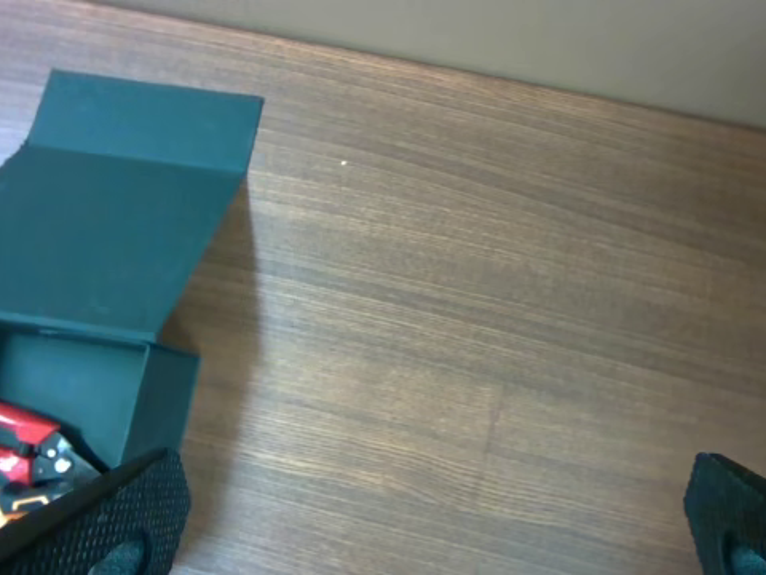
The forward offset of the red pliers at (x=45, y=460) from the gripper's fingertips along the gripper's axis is 22 cm.
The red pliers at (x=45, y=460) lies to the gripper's left.
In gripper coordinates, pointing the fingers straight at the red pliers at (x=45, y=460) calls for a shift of 30 cm to the left and 21 cm down.
